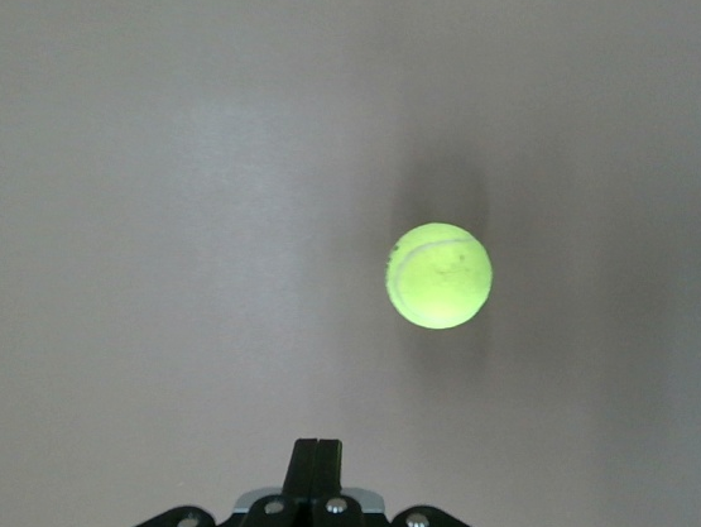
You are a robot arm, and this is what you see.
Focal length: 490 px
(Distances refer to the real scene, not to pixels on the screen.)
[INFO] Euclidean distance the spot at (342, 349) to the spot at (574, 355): 16.2 cm
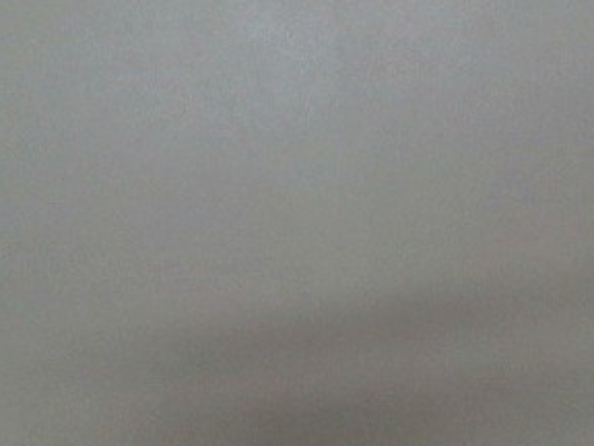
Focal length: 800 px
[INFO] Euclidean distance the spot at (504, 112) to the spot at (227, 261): 22.5 cm
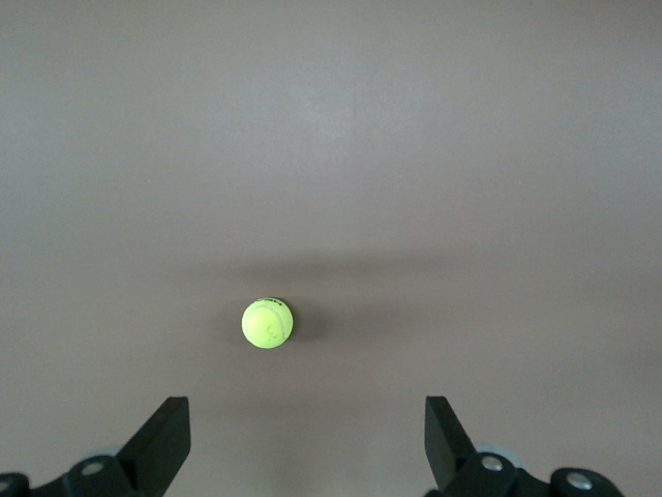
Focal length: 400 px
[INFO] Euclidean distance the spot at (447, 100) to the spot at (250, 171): 26.7 cm
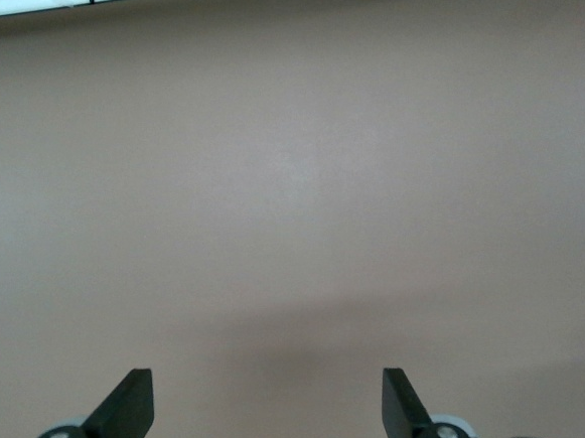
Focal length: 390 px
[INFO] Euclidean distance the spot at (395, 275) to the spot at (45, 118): 57.0 cm
